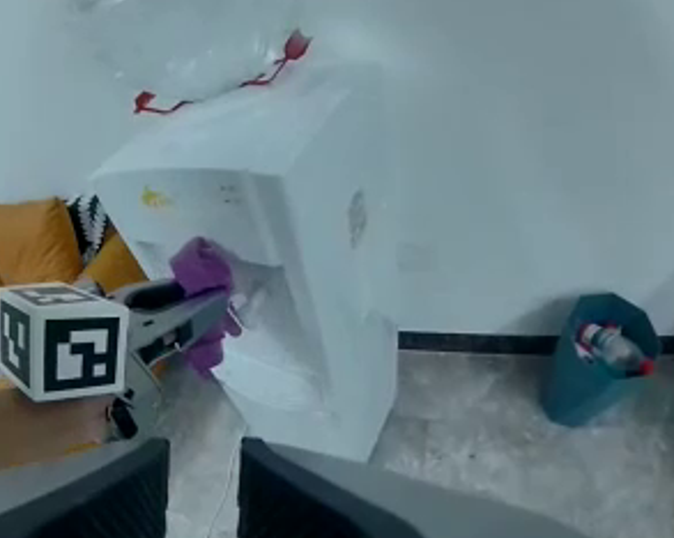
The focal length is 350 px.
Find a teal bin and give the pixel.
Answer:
[601, 352]

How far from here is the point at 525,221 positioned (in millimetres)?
735

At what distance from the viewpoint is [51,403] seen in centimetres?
17.4

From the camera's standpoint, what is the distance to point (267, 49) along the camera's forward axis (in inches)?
12.20

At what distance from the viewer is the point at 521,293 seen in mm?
871

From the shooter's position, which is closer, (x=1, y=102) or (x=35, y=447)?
(x=35, y=447)

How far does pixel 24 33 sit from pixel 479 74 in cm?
92.2

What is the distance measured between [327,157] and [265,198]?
0.264ft

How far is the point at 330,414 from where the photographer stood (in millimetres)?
542

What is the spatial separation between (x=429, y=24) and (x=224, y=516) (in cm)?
113.6

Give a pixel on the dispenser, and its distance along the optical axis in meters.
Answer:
(316,263), 0.339 meters

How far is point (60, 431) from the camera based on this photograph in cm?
17.6

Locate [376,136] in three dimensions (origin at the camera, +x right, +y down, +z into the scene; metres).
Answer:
(0.052, -0.160, 0.428)

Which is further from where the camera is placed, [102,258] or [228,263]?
[102,258]

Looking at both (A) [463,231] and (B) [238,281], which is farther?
(A) [463,231]

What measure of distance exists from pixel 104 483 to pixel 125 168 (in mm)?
336

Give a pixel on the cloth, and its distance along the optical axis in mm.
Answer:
(203, 263), 307 mm

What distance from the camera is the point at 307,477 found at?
80 mm

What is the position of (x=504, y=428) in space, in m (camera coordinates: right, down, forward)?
(0.456, 0.403, 0.885)

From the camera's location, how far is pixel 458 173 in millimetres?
681
